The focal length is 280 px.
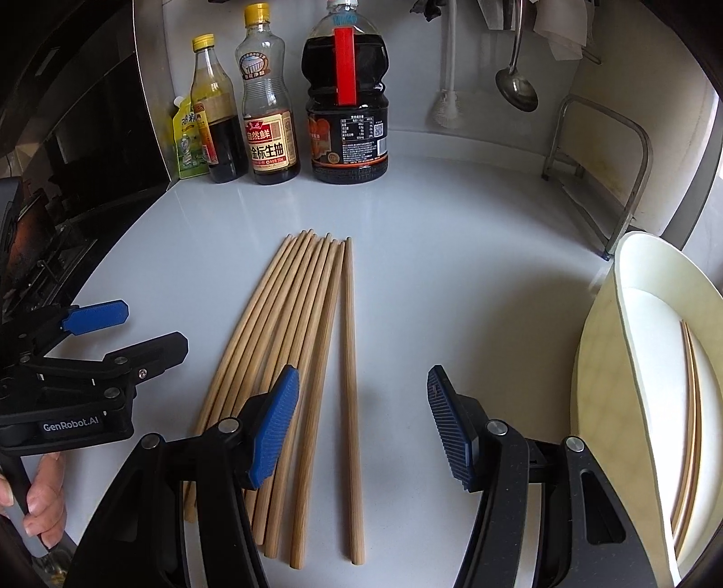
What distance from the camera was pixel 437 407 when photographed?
4.14 inches

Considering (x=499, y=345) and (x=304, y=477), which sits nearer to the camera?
(x=304, y=477)

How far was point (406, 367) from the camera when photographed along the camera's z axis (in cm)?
16.6

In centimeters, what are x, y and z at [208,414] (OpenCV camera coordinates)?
(-9.5, 6.6, 14.2)

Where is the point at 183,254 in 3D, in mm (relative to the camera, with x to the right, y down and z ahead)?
(-194, -57, 250)

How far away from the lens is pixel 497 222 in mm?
267

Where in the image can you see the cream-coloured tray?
[601, 344]

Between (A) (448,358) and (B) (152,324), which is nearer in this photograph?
(A) (448,358)

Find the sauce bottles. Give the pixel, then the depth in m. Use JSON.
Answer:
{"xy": [271, 136], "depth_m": 0.281}

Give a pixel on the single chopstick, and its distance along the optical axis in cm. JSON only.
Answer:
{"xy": [351, 398], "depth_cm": 15.0}

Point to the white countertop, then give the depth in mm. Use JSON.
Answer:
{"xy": [452, 272], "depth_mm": 218}

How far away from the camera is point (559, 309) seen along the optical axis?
0.19 metres

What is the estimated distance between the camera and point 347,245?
0.23 metres

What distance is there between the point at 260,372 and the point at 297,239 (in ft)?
0.43

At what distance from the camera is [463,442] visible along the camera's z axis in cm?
7.2

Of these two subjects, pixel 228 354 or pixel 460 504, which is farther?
pixel 228 354

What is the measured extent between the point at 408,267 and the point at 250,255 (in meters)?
0.14

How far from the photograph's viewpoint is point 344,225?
26.4 centimetres

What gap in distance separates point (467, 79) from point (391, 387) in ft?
1.41

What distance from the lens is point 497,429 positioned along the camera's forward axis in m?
0.07

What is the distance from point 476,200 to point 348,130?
17.1cm
